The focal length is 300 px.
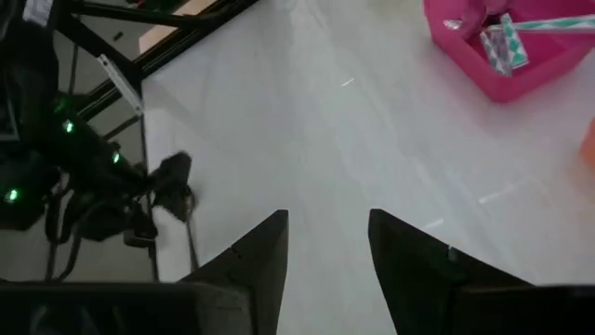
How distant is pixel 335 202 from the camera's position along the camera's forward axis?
434 millimetres

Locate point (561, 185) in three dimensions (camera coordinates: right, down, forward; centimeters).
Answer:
(29.5, 1.8, 33.4)

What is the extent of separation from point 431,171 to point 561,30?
8.14 inches

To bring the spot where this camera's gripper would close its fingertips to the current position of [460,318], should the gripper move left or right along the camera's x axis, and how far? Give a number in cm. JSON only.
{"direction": "right", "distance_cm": 2.0}

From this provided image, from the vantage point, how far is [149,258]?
52.9 cm

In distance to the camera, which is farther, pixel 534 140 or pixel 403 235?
pixel 534 140

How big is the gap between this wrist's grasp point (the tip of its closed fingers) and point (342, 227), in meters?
0.316

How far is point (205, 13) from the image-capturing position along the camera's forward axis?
72.9 centimetres

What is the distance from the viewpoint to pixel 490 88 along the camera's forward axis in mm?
382

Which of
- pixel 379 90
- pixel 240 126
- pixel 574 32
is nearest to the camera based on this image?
pixel 574 32

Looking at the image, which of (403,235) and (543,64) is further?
(543,64)

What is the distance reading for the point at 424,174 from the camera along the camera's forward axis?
1.309 feet

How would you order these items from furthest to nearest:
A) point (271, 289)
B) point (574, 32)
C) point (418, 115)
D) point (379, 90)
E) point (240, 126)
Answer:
point (240, 126) → point (379, 90) → point (418, 115) → point (574, 32) → point (271, 289)

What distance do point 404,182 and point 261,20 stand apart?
0.490 meters

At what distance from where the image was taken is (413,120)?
43.4 centimetres

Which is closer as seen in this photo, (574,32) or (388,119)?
(574,32)

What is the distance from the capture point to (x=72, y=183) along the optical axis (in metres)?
0.344

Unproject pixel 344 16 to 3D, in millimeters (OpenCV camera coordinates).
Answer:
(86, -290, 568)

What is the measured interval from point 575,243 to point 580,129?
0.135 meters

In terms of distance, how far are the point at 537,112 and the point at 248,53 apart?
51.5 cm

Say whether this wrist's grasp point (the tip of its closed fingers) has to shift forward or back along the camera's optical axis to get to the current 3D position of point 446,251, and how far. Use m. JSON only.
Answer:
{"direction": "back", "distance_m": 0.038}

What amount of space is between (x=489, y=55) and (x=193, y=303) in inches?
17.93

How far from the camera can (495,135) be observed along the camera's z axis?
382 mm

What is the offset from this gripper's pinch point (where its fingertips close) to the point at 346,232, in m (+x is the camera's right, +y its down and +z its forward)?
(0.054, 0.067, 0.301)

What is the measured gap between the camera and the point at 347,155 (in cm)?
45.4

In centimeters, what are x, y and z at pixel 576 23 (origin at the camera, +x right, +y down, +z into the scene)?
(30.0, -15.7, 32.2)

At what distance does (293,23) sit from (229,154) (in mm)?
303
